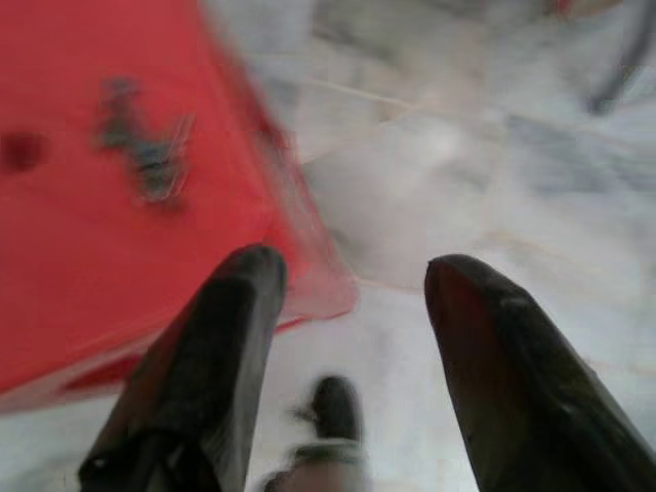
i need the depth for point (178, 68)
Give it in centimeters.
~23.2 cm
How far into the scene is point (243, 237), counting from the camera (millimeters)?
~216 mm
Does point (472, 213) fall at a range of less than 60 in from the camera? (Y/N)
Y
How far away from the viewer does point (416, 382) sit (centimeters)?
~62.2 cm
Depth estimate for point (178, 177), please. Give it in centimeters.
~21.8 cm
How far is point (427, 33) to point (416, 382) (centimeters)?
~64.1 cm
